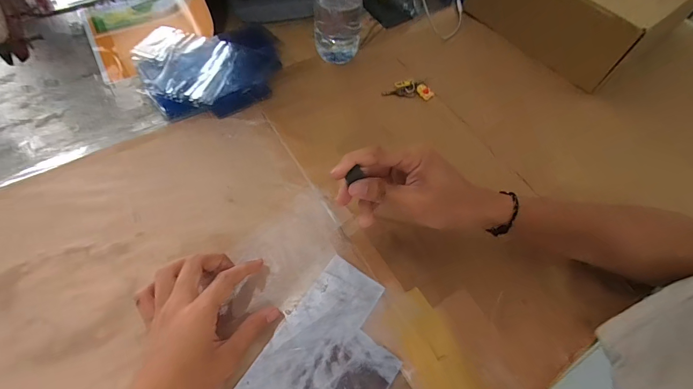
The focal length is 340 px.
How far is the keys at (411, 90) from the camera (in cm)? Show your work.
Edge pixels: (382, 92), (432, 98)
Physical size: about 7.0 cm
Size in the image = sqrt((432 - 382)^2 + (98 - 92)^2) = 50 px
Distance from the camera = focal length * physical size / size in the image = 340 * 7.0 / 50 = 47.6 cm
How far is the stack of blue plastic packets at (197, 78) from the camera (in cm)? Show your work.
Edge pixels: (135, 67), (281, 63)
Physical size: about 19.7 cm
Size in the image = sqrt((281 - 135)^2 + (67 - 63)^2) = 146 px
Distance from the camera = focal length * physical size / size in the image = 340 * 19.7 / 146 = 45.9 cm
